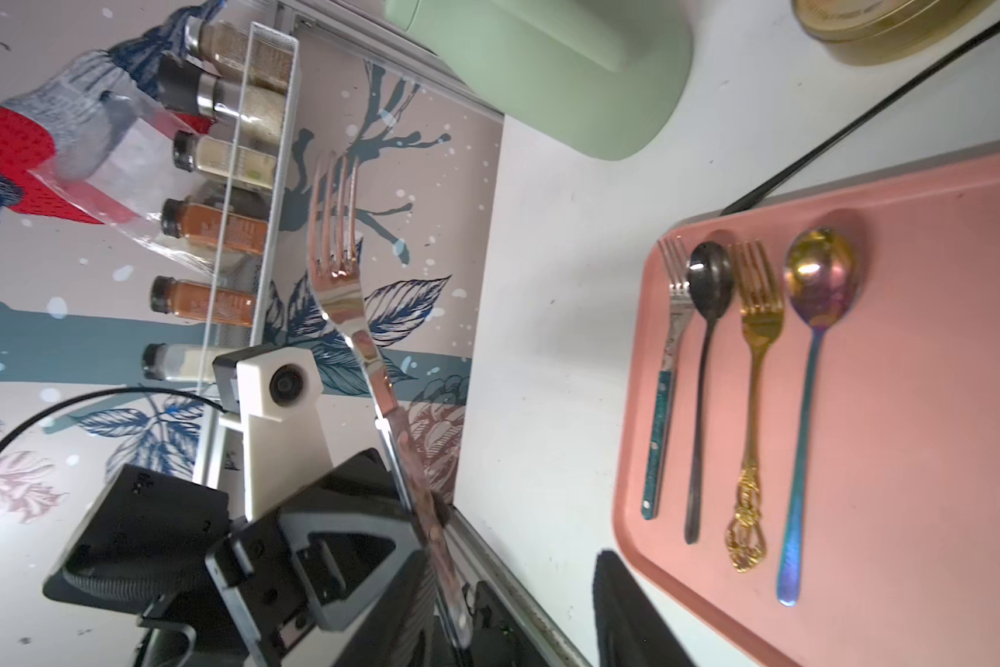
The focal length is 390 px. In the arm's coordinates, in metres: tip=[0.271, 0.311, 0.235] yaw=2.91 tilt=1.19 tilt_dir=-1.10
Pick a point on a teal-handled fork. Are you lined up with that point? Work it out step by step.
Teal-handled fork: at (665, 389)
Spot straight below the gripper: (876, 529)
Error right in the image ≈ -0.110 m
Error up in the image ≈ 0.089 m
Image right, in the arm's axes = (cos(yaw), sin(yaw)) = (cos(2.91), sin(2.91)) = (-0.973, 0.230)
Image up, in the arm's axes = (-sin(yaw), cos(yaw)) = (-0.230, -0.973)
Move = error right * image right + error up * image up = -0.110 * (-0.973, 0.230) + 0.089 * (-0.230, -0.973) = (0.087, -0.112) m
Target = tip + move = (0.271, 0.311) + (0.087, -0.112) = (0.358, 0.199) m
Distance to move = sqrt(0.087^2 + (-0.112)^2) = 0.142 m
Lined up (within 0.02 m)? 0.142 >= 0.02, so no
